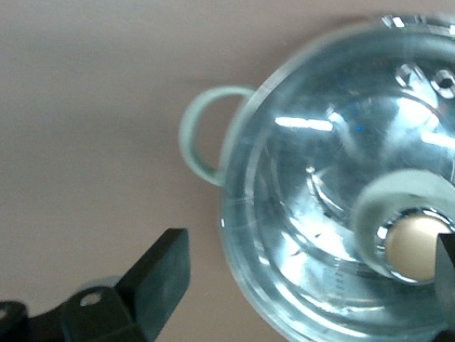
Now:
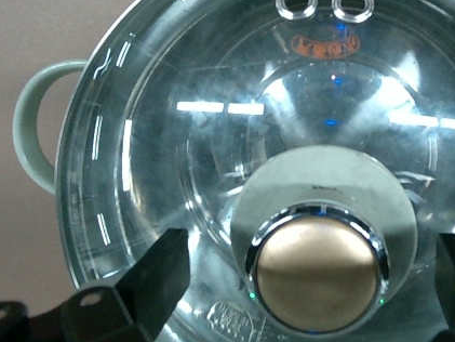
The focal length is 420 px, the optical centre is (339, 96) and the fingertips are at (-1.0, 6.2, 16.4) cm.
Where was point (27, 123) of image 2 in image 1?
[194, 129]
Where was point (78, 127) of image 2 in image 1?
[243, 139]
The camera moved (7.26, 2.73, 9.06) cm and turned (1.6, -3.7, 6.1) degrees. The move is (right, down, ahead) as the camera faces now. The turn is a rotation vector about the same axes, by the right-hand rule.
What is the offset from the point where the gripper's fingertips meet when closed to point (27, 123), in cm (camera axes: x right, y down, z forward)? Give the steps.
Same point in image 1: (194, 129)
Lens distortion: small
Corrected for the turn = (194, 129) rotated by (-1.6, 3.7, -6.1) degrees = (228, 154)
Parallax in x = 228 - 27 = 201 px
Pixels from centre = 228 - 339 = -111 px
Depth = (focal length * move right - pixels from centre * move ahead) / parallax = (420 * 7.26 - (-111) * 9.06) / 201 = (3049.2 - (-1005.66)) / 201 = 4054.86 / 201 = 20.2 cm
Right of the camera: about -15.2 cm
Down from the camera: about 1.3 cm
Offset = (right, down, depth) - fingertips = (-15.2, 1.3, 20.2) - (-1.0, 6.2, 16.4) = (-14.2, -4.9, 3.8) cm
Between the fingers? no
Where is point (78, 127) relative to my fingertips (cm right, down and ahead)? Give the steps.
Same point in image 1: (243, 139)
Lens distortion: small
Corrected for the turn = (243, 139) rotated by (-1.6, 3.7, -6.1) degrees = (276, 159)
Parallax in x = 276 - 78 = 198 px
Pixels from centre = 276 - 339 = -63 px
Depth = (focal length * move right - pixels from centre * move ahead) / parallax = (420 * 7.26 - (-63) * 9.06) / 198 = (3049.2 - (-570.78)) / 198 = 3619.98 / 198 = 18.3 cm
Right of the camera = (x - centre x) * depth / focal length = (78 - 339) * 18.3 / 420 = -11.4 cm
Down from the camera = (y - centre y) * depth / focal length = (127 - 96) * 18.3 / 420 = 1.4 cm
Offset = (right, down, depth) - fingertips = (-11.4, 1.4, 18.3) - (-1.0, 6.2, 16.4) = (-10.4, -4.8, 1.9) cm
Between the fingers? no
